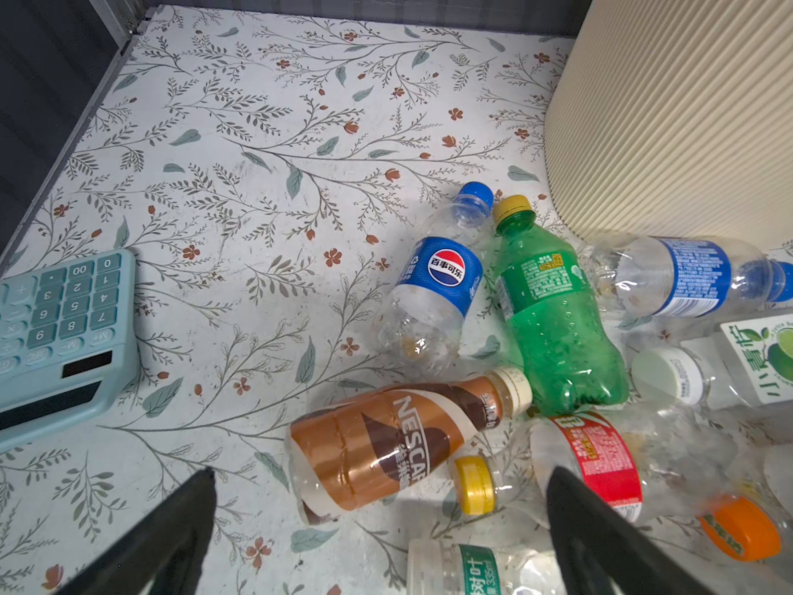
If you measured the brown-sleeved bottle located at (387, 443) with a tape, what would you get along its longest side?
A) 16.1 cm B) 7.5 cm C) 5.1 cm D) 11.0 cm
A
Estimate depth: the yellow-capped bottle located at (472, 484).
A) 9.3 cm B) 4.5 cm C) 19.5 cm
C
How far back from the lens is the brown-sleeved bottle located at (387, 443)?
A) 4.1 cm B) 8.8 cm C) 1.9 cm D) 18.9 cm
D
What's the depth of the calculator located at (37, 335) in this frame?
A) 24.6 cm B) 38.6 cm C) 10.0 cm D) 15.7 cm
A
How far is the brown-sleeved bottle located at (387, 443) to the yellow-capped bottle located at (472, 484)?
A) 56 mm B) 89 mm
A
